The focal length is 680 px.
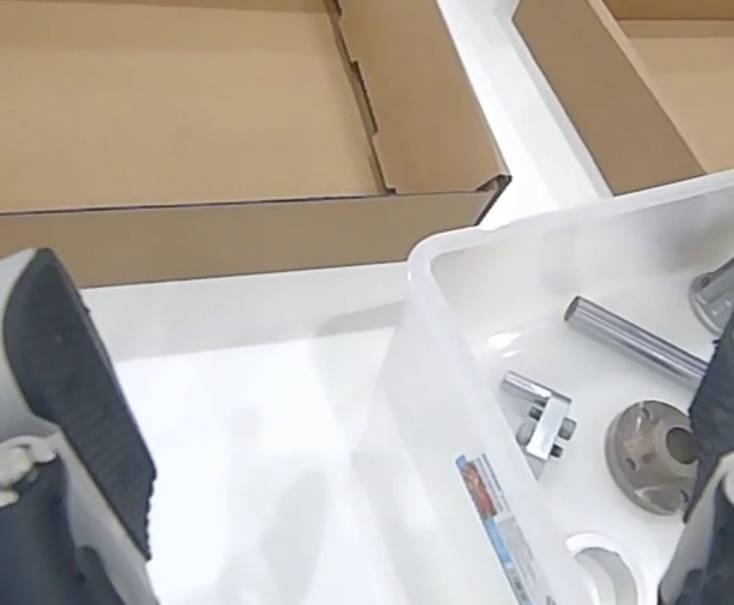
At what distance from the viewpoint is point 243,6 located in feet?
1.39

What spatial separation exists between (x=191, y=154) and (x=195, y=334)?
10.5 centimetres

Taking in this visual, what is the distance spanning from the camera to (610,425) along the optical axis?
13.45 inches

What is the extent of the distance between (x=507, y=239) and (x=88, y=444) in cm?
20.2

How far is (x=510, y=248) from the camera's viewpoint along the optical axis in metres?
0.28

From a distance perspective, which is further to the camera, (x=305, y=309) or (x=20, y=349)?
(x=305, y=309)

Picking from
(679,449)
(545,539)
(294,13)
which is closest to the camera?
(545,539)

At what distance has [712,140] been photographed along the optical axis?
0.49 meters

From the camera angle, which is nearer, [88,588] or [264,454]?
[88,588]

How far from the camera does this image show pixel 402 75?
0.37m

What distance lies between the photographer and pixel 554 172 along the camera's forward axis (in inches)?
16.45

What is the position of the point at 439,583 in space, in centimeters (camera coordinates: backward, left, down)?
(-28.7, -3.1, 11.8)

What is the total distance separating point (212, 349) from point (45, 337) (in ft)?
0.69

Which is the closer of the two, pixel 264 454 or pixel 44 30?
pixel 264 454

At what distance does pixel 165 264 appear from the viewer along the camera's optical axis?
1.000 ft

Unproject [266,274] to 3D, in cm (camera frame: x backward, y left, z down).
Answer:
(-33.4, 5.0, -1.4)

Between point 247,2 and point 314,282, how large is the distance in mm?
210

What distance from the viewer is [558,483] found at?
1.072 ft

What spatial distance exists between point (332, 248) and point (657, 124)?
200 mm

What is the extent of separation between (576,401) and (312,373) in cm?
13.9

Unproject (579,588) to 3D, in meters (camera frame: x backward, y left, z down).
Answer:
(-0.203, -0.063, 0.085)

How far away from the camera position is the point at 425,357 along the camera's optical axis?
0.823 feet

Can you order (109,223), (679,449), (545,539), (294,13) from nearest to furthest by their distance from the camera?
(545,539) → (109,223) → (679,449) → (294,13)
